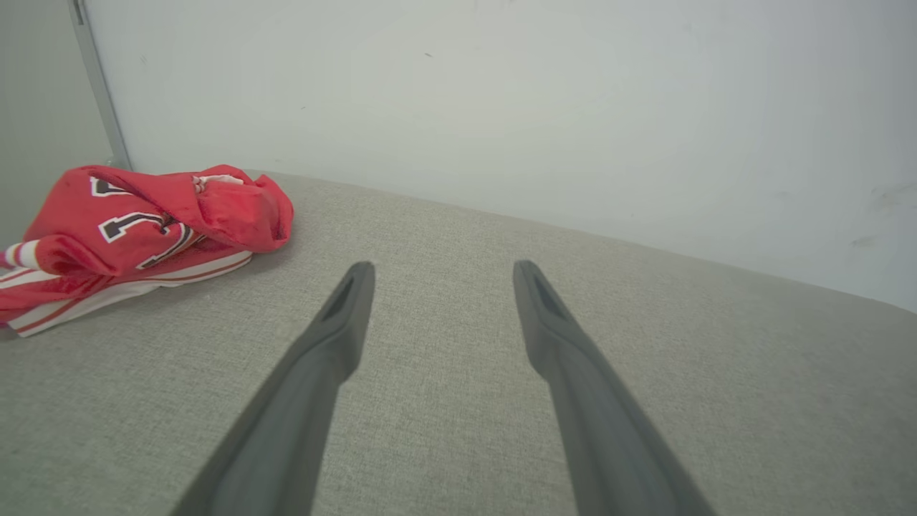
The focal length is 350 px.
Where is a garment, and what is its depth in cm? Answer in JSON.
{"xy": [144, 229], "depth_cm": 21.3}
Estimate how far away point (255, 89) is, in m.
0.607
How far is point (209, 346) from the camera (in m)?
0.229
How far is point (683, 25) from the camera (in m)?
0.483
